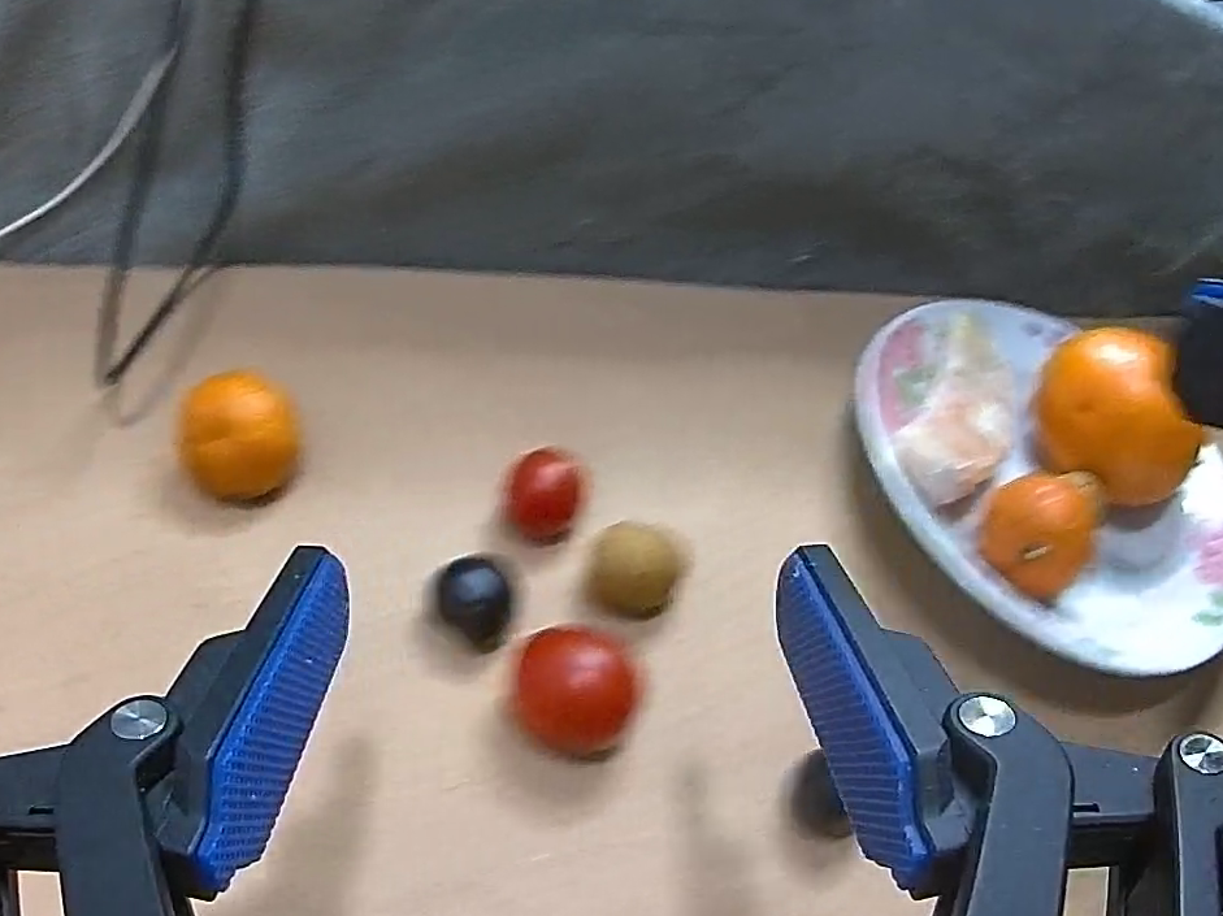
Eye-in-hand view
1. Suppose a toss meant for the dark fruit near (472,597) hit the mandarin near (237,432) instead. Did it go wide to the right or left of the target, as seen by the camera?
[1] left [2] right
[1] left
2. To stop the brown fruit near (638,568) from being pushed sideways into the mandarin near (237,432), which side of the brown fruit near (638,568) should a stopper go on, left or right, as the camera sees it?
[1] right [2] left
[2] left
